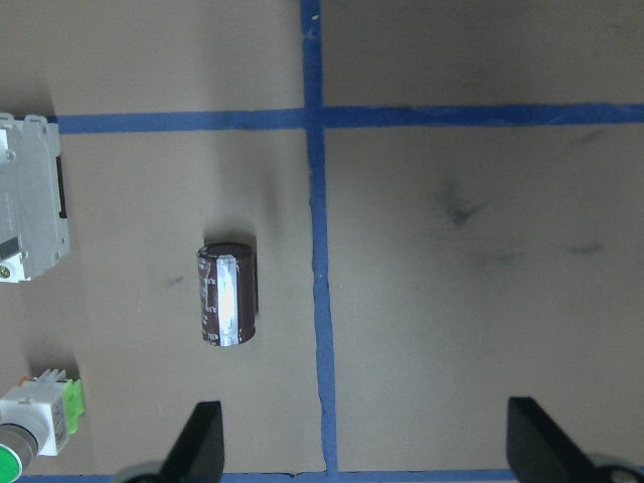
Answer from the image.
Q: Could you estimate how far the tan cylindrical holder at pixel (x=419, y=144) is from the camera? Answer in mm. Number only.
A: not in frame
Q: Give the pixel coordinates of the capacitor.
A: (x=227, y=293)
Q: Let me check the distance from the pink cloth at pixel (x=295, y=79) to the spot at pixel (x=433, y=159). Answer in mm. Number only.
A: not found
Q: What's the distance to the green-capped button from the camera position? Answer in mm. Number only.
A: 256
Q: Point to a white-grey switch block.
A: (x=26, y=197)
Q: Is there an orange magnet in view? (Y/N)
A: N
